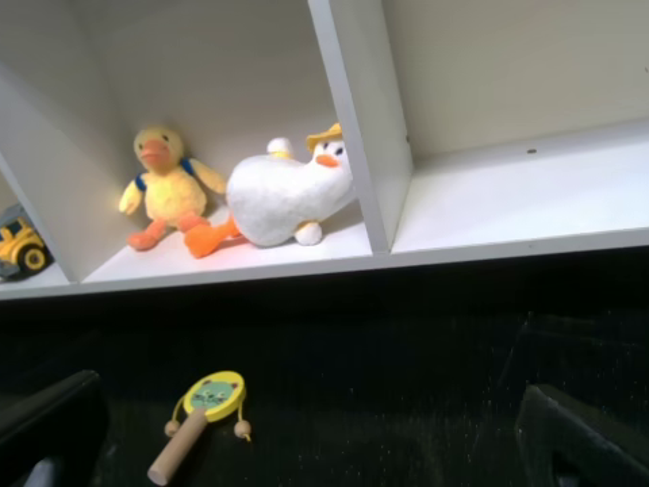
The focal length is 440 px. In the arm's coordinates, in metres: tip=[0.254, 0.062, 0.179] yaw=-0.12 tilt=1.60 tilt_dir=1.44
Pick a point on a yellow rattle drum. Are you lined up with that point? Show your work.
Yellow rattle drum: at (202, 410)
Going straight down, the gripper lands: below the image
Error right in the image ≈ -0.140 m
Error up in the image ≈ 0.167 m
Image right, in the arm's axes = (cos(yaw), sin(yaw)) = (cos(-0.12), sin(-0.12)) = (0.993, -0.120)
Image up, in the arm's axes = (-sin(yaw), cos(yaw)) = (0.120, 0.993)
Move = error right × image right + error up × image up = -0.140 × (0.993, -0.120) + 0.167 × (0.120, 0.993) = (-0.119, 0.183) m
Target = tip + move = (0.254, 0.062) + (-0.119, 0.183) = (0.135, 0.245) m
Length of the move = √((-0.119)² + 0.183²) = 0.218 m
Lined up (within 0.02 m)? 0.218 ≥ 0.02, so no
